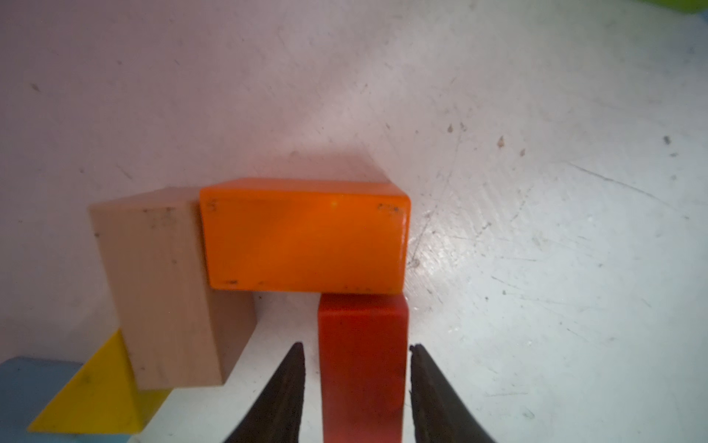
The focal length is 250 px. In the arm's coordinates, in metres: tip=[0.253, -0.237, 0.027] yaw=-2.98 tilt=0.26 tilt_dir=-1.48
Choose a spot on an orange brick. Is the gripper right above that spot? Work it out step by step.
Orange brick: at (305, 237)
Spot straight below the gripper: (355, 357)
Error right in the image ≈ -0.014 m
Error up in the image ≈ 0.049 m
Image right, in the arm's axes = (cos(yaw), sin(yaw)) = (cos(-2.98), sin(-2.98)) = (-0.987, -0.161)
Image up, in the arm's axes = (-sin(yaw), cos(yaw)) = (0.161, -0.987)
Move = error right × image right + error up × image up = -0.014 × (-0.987, -0.161) + 0.049 × (0.161, -0.987) = (0.022, -0.046) m
New position = tip + move = (0.253, -0.237) + (0.022, -0.046) = (0.275, -0.283) m
Length of the move = √(0.022² + (-0.046)²) = 0.051 m
Lined up (within 0.02 m)? 0.051 ≥ 0.02, so no
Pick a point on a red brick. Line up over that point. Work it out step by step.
Red brick: at (361, 367)
Spot straight below the gripper: (355, 357)
Error right in the image ≈ 0.001 m
Error up in the image ≈ 0.009 m (as if seen from straight overhead; perspective puts the point's pixel below the landing spot)
Image right, in the arm's axes = (cos(yaw), sin(yaw)) = (cos(-2.98), sin(-2.98)) = (-0.987, -0.161)
Image up, in the arm's axes = (-sin(yaw), cos(yaw)) = (0.161, -0.987)
Move = error right × image right + error up × image up = 0.001 × (-0.987, -0.161) + 0.009 × (0.161, -0.987) = (0.000, -0.009) m
New position = tip + move = (0.253, -0.237) + (0.000, -0.009) = (0.253, -0.246) m
Length of the move = √(0.000² + (-0.009)²) = 0.009 m
Lined up to begin with (within 0.02 m)? 0.009 < 0.02, so yes
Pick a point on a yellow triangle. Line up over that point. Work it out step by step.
Yellow triangle: at (99, 391)
Spot straight below the gripper: (355, 357)
Error right in the image ≈ -0.087 m
Error up in the image ≈ -0.002 m
Image right, in the arm's axes = (cos(yaw), sin(yaw)) = (cos(-2.98), sin(-2.98)) = (-0.987, -0.161)
Image up, in the arm's axes = (-sin(yaw), cos(yaw)) = (0.161, -0.987)
Move = error right × image right + error up × image up = -0.087 × (-0.987, -0.161) + (-0.002) × (0.161, -0.987) = (0.086, 0.016) m
New position = tip + move = (0.253, -0.237) + (0.086, 0.016) = (0.339, -0.221) m
Length of the move = √(0.086² + 0.016²) = 0.087 m
Lined up to begin with (within 0.02 m)? 0.087 ≥ 0.02, so no
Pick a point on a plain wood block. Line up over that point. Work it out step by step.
Plain wood block: at (160, 276)
Spot straight below the gripper: (355, 357)
Error right in the image ≈ -0.059 m
Error up in the image ≈ 0.037 m
Image right, in the arm's axes = (cos(yaw), sin(yaw)) = (cos(-2.98), sin(-2.98)) = (-0.987, -0.161)
Image up, in the arm's axes = (-sin(yaw), cos(yaw)) = (0.161, -0.987)
Move = error right × image right + error up × image up = -0.059 × (-0.987, -0.161) + 0.037 × (0.161, -0.987) = (0.064, -0.027) m
New position = tip + move = (0.253, -0.237) + (0.064, -0.027) = (0.317, -0.264) m
Length of the move = √(0.064² + (-0.027)²) = 0.069 m
Lined up to begin with (within 0.02 m)? 0.069 ≥ 0.02, so no
